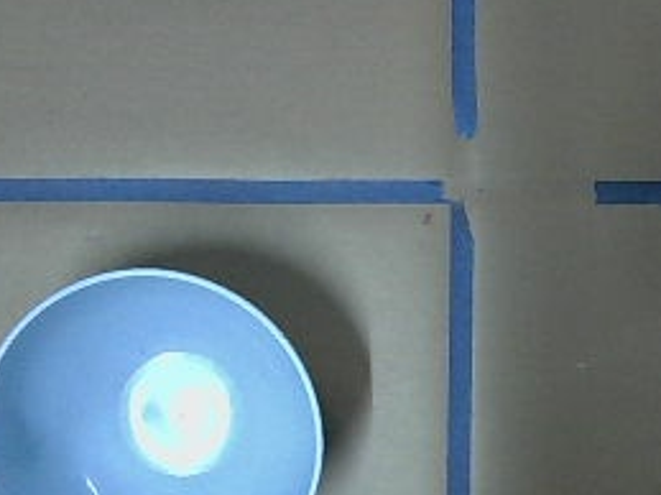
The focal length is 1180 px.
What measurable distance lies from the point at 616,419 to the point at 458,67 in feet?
0.527

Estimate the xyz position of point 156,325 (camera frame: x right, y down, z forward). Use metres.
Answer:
(-0.070, 0.032, 0.491)

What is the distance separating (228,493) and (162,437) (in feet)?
0.120

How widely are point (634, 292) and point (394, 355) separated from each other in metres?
0.104

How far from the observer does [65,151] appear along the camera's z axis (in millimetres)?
505

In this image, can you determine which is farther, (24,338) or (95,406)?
(95,406)

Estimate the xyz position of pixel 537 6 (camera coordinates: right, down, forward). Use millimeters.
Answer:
(84, -98, 477)

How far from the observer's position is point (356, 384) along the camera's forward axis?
499 millimetres

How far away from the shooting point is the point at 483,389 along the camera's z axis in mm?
491

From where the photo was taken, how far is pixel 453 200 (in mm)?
487

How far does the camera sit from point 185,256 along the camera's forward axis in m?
0.504

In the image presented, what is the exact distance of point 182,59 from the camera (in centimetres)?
49.6

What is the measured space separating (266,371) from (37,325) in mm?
90

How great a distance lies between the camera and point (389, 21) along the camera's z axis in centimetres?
48.5

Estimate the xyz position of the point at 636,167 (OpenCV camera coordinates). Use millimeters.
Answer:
(126, -33, 477)

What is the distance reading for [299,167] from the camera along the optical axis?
1.621ft

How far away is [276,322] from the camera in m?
0.501

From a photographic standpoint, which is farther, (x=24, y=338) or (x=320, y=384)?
(x=320, y=384)

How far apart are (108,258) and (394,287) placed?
120mm

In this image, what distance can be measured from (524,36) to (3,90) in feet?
0.705
